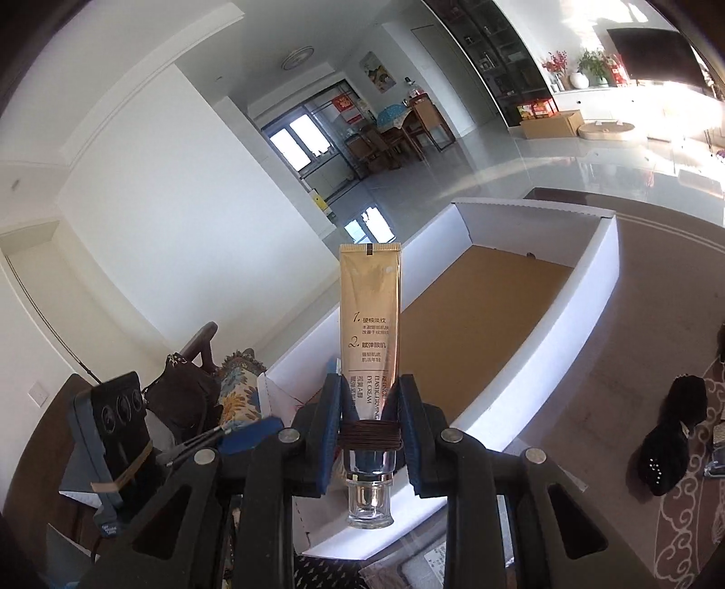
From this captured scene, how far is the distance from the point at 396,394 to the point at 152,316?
98.05 inches

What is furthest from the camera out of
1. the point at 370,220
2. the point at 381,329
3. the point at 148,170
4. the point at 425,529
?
the point at 370,220

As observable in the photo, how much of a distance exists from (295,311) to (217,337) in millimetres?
695

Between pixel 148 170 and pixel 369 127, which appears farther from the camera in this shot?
pixel 369 127

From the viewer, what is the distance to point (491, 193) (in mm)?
1911

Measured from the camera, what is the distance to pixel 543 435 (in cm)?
22.7

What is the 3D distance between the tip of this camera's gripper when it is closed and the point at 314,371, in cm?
35.1

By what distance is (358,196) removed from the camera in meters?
4.28

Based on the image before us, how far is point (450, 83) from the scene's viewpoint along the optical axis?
3.13 metres

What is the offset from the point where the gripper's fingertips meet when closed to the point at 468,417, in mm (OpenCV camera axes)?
(79, 48, 70)

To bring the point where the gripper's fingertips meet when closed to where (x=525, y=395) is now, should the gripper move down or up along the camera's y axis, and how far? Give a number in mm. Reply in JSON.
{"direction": "down", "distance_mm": 41}

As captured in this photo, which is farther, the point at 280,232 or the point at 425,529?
the point at 280,232

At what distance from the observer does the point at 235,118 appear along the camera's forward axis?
251.5 cm

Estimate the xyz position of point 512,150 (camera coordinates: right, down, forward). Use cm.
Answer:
(150.0, -165.6, 224.7)

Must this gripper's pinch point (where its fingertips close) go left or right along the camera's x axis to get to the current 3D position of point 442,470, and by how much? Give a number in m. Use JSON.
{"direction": "right", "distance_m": 0.020}

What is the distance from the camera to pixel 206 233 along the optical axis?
5.527 ft

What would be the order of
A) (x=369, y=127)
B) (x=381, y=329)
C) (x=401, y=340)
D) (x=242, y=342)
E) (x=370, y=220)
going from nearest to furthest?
(x=381, y=329) → (x=401, y=340) → (x=242, y=342) → (x=370, y=220) → (x=369, y=127)

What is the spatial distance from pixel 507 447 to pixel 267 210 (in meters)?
1.94

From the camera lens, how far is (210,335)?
105.7 centimetres

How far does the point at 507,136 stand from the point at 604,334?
11.525 ft

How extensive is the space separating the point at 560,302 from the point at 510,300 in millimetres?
172

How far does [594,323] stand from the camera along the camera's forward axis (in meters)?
0.26

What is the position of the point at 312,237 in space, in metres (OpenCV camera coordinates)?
(-0.400, -0.536, 1.956)

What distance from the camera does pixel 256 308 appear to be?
2.00m

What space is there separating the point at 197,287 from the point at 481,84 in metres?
4.88

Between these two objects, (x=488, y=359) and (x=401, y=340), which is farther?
(x=401, y=340)

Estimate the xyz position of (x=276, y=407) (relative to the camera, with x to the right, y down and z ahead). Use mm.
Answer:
(-136, 145, 381)
